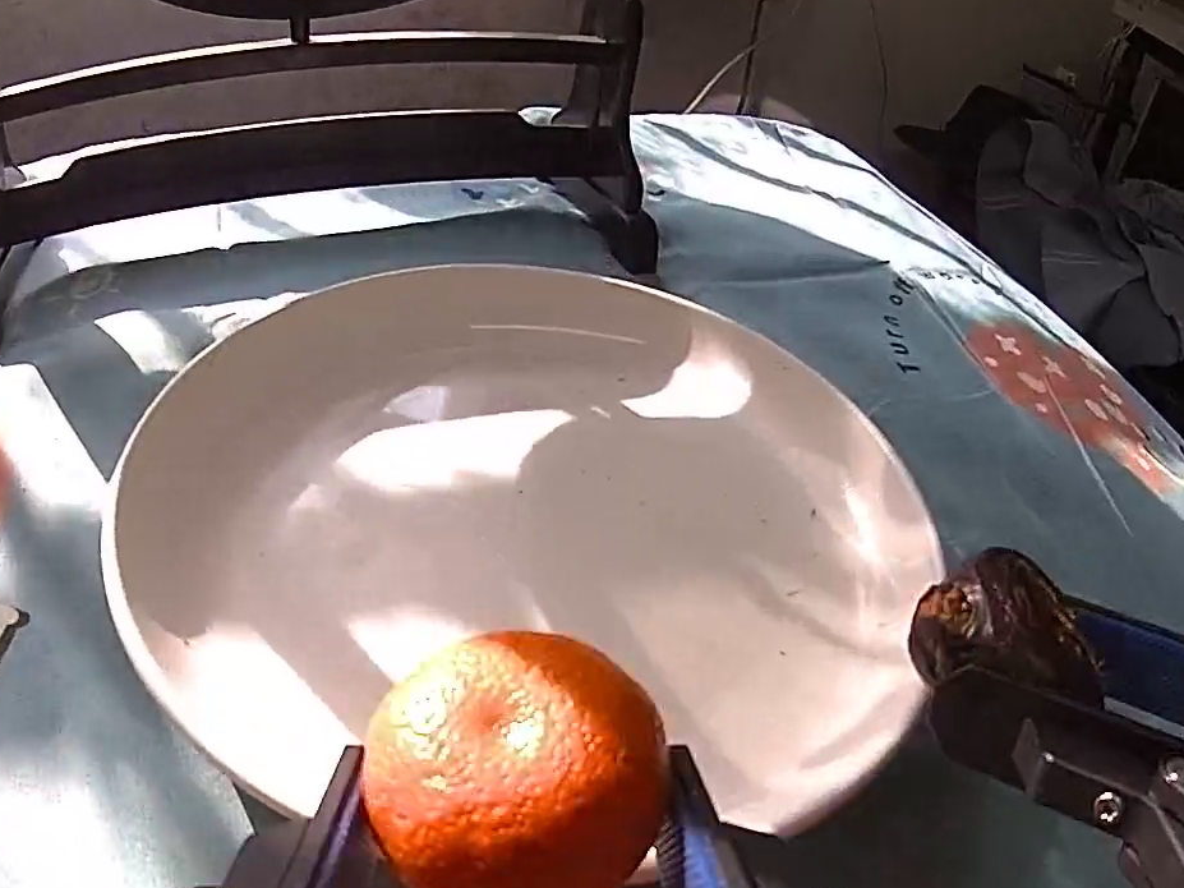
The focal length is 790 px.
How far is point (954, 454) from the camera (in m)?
0.304
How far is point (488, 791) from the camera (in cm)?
9.7
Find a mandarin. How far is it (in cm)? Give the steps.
Position in the image: (515, 764)
Endpoints: (362, 780), (666, 780)
Apparent size = 666 - 362 = 304 px
True size ≈ 4.2 cm
Depth = focal length × true size / apparent size = 790 × 4.2 / 304 = 10.9 cm
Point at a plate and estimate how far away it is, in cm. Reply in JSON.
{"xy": [401, 464], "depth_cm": 26.9}
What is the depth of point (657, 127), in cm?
55.1
